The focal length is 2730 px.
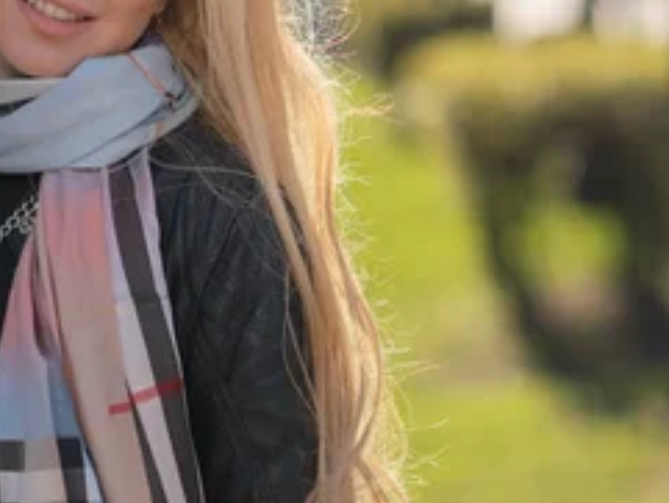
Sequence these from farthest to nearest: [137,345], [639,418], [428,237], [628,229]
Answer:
[428,237], [628,229], [639,418], [137,345]

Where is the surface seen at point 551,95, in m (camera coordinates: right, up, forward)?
(0.94, 0.68, 11.89)

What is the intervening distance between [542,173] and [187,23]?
31.9 ft

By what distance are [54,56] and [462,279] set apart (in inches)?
446

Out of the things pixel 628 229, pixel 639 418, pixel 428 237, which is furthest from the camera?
pixel 428 237

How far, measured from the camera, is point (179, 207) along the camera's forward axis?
97.3 inches

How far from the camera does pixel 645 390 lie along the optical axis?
10464mm

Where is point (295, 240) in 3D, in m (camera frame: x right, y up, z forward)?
(-0.04, 0.01, 2.46)

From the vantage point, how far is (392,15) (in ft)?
83.6

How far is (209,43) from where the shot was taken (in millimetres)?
2539

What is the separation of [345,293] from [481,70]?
10198 mm

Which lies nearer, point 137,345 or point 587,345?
point 137,345

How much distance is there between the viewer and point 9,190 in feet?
8.48

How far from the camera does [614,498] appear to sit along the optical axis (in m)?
8.39

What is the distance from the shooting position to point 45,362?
2.44 metres

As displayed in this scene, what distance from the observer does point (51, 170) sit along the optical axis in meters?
2.48

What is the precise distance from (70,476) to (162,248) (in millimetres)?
219

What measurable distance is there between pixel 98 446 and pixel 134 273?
0.15 metres

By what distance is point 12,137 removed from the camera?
2.52 metres

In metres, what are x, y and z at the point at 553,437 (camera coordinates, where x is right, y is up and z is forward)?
(0.75, -0.64, 9.47)

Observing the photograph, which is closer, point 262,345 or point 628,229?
point 262,345

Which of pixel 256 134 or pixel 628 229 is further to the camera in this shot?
pixel 628 229

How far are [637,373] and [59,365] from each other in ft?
28.0
